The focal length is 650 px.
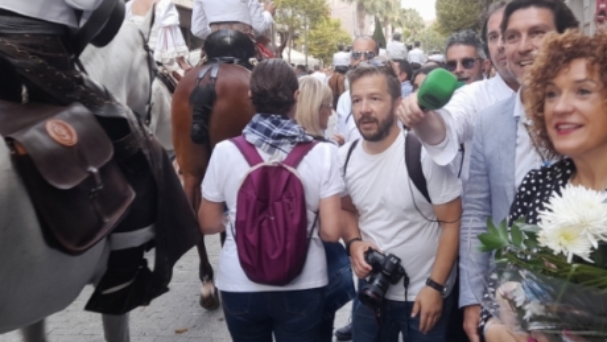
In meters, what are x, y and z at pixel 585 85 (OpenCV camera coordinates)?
(0.89, -0.27, 1.99)

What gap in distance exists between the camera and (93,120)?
2650 mm

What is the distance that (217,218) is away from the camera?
3343 mm

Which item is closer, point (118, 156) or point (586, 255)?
point (586, 255)

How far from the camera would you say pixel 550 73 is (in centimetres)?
208

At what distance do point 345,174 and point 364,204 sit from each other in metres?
0.19

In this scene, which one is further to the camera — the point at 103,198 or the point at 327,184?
the point at 327,184

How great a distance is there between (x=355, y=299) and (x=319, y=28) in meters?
41.5

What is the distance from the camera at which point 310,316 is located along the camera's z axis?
3.11 metres

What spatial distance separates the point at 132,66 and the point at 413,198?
2.37m

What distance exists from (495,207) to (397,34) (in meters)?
16.0

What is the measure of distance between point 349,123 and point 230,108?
1.13 meters

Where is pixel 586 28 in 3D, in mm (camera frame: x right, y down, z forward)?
(11676, -5872, 25933)

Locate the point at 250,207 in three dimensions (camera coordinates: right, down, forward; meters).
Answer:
(-0.24, 0.17, 3.05)

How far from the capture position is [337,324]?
18.0ft

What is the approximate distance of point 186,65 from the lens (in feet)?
23.7

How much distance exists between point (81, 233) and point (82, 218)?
0.17 feet

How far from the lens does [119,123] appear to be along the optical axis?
2.89 metres

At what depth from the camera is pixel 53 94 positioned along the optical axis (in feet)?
8.57

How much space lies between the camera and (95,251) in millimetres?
2823

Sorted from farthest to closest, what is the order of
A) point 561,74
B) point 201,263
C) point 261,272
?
point 201,263
point 261,272
point 561,74

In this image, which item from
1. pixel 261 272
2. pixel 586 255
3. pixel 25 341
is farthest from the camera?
pixel 25 341

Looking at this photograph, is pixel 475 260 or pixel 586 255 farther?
pixel 475 260
